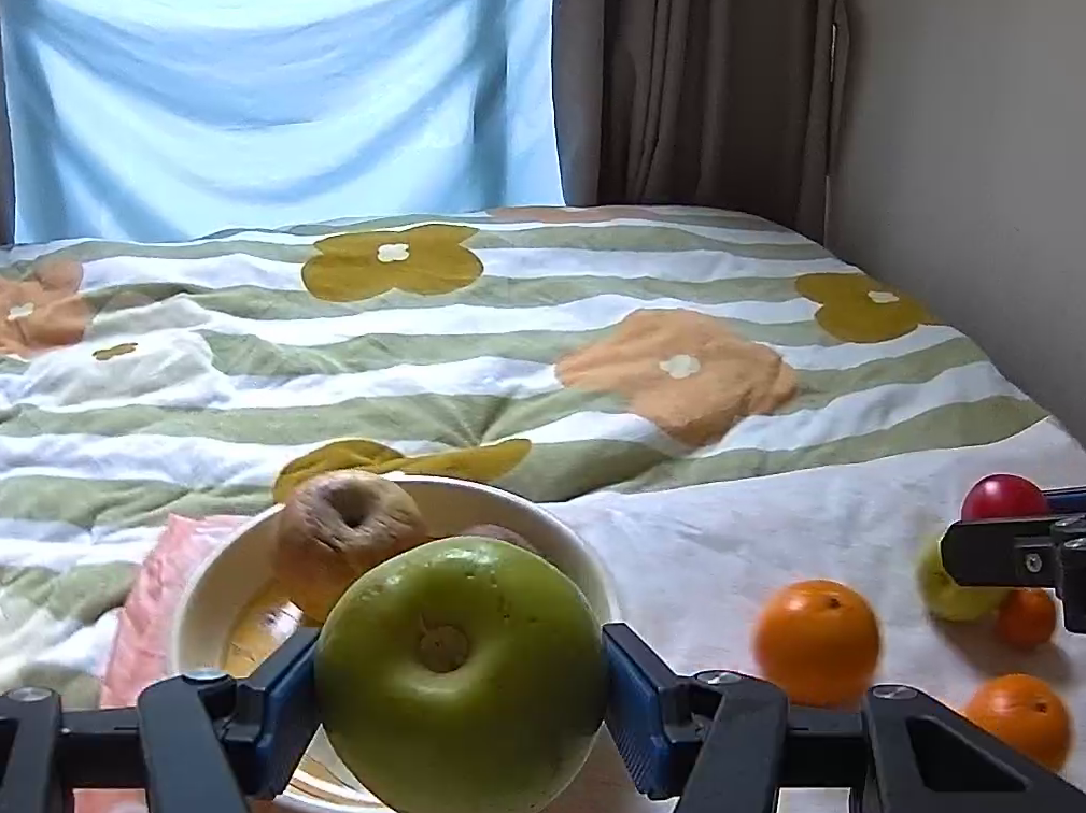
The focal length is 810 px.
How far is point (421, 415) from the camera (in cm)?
86.8
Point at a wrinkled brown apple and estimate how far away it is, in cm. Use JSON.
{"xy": [346, 523], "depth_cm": 35.3}
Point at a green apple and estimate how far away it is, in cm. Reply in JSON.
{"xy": [459, 668], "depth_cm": 12.0}
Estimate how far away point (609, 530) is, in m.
0.432
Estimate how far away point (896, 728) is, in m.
0.084
